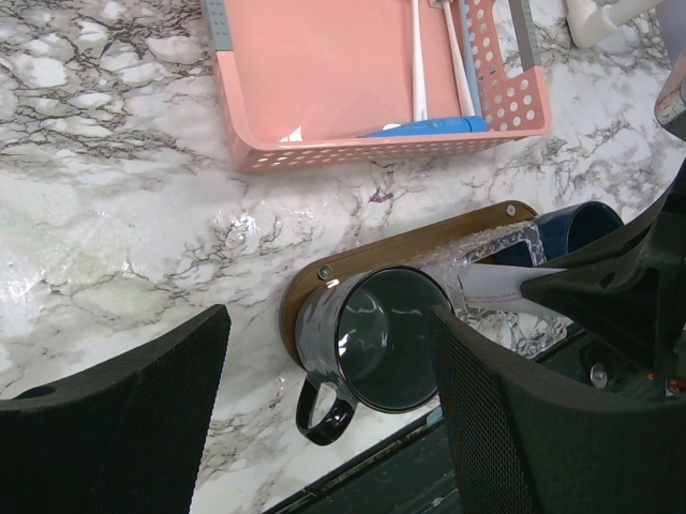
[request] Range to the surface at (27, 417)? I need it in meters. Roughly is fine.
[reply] 0.06 meters
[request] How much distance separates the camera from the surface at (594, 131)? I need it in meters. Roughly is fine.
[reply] 0.55 meters
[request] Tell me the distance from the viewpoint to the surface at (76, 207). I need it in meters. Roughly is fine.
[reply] 0.29 meters
